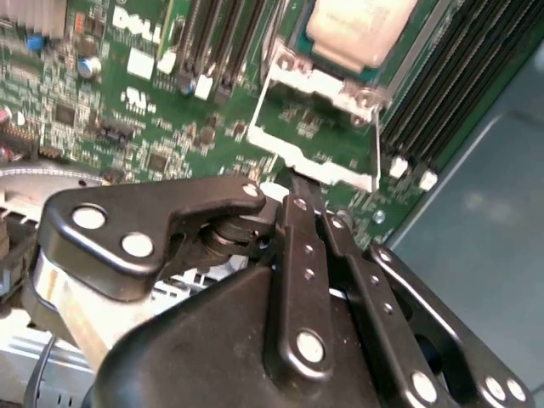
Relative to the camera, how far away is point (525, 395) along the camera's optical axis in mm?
84

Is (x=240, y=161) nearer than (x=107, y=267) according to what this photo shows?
No

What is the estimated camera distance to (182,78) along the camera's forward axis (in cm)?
16.7

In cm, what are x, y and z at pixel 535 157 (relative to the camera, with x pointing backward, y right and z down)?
(-15.0, 12.0, -2.0)

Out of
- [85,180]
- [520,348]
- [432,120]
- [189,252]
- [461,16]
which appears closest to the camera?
[189,252]

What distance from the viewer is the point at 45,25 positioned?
16.3 centimetres

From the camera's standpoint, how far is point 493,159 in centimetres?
17.4

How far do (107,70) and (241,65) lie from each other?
2.92 inches

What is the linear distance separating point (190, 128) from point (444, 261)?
16.1 centimetres

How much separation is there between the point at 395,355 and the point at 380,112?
150 millimetres

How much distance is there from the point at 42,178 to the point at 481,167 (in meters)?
0.281

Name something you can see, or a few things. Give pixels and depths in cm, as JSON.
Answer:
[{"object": "cover", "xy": [318, 84], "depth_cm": 17.5}]

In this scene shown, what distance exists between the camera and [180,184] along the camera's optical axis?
0.097 meters

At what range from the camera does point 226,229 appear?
108 millimetres

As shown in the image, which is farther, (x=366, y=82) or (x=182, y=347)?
(x=366, y=82)

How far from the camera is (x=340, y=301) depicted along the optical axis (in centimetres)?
9.3

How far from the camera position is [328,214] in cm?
13.0

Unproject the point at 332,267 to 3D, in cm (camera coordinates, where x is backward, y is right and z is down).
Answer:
(-10.8, 2.0, 2.1)
